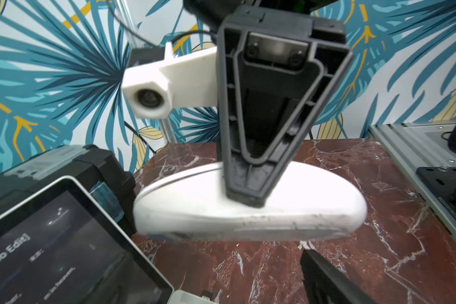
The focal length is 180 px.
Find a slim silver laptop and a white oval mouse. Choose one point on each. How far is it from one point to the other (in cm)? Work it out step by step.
Slim silver laptop: at (52, 259), depth ≈ 16.6 cm
White oval mouse: at (200, 202), depth ≈ 7.0 cm
Gap across the image ≈ 16.5 cm
Depth gap = 16.6 - 7.0 = 9.6 cm
Distance = √(gap across the image² + depth gap²) = √(16.5² + 9.6²) = 19.1 cm
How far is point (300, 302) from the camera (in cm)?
22.7
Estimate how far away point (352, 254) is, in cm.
26.1
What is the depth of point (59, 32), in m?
0.443
